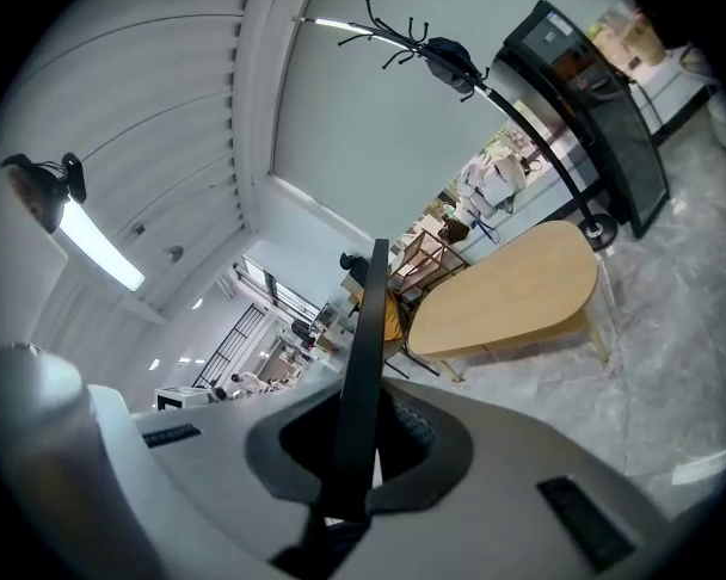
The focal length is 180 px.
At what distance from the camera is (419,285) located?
6.600 feet

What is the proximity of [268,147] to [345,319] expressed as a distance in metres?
2.761

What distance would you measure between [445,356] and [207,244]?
299.0 centimetres

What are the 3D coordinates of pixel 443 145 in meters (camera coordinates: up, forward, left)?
(1.093, 1.072, -0.600)

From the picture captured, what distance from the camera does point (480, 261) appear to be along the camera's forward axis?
0.868 m

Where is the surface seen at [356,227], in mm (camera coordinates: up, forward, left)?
(756, 2108, 80)

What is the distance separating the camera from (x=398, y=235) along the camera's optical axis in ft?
6.375

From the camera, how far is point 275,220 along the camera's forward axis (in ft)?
7.552

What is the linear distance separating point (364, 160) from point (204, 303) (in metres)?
7.256

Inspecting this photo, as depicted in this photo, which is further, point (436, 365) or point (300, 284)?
point (300, 284)

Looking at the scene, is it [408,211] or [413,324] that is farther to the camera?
[408,211]

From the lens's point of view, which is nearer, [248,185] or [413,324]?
[413,324]

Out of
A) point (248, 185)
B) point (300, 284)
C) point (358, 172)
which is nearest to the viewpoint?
point (358, 172)

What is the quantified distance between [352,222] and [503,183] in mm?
1575

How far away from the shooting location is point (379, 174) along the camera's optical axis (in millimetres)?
1496

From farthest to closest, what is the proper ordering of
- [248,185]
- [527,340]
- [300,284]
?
1. [300,284]
2. [248,185]
3. [527,340]

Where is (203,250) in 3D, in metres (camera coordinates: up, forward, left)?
(0.554, 2.002, 2.201)

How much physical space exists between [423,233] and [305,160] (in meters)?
1.476

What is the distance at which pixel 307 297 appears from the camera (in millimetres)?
3836

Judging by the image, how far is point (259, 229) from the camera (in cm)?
264.0

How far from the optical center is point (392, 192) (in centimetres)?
158.4

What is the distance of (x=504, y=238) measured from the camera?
1.192m

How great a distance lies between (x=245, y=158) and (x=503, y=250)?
2500mm
